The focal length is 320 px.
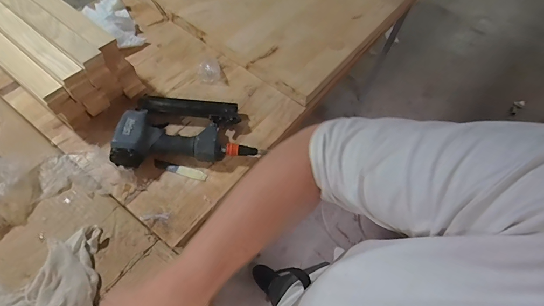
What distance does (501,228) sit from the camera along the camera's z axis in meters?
0.18

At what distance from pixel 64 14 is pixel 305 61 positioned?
51.3cm

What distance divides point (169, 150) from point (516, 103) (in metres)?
2.50

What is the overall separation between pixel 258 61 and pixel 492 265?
2.236ft

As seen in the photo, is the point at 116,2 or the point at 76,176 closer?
the point at 76,176

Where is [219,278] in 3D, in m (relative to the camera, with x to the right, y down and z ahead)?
(-0.050, 0.120, 0.308)

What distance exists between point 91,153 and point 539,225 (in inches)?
27.27

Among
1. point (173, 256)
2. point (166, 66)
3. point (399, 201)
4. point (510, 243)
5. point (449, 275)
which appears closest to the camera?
point (510, 243)

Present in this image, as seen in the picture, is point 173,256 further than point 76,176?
No

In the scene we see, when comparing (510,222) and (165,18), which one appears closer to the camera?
(510,222)

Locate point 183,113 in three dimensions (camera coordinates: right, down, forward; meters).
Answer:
(-0.190, -0.084, 0.691)

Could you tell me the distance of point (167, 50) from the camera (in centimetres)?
82.0

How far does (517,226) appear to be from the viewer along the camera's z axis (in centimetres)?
17.6

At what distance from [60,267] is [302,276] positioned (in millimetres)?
391

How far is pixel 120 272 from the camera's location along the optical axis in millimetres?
539

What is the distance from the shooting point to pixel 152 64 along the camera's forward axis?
78.4 cm

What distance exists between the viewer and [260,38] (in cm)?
84.7

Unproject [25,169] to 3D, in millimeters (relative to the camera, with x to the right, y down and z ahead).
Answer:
(-470, 31, 612)

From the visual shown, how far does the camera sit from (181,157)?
65.4 cm

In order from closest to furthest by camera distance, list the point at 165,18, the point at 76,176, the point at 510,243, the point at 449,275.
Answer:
1. the point at 510,243
2. the point at 449,275
3. the point at 76,176
4. the point at 165,18

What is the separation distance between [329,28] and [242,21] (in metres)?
0.24

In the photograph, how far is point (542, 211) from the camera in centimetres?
16.9

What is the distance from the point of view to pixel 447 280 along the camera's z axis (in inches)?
7.66
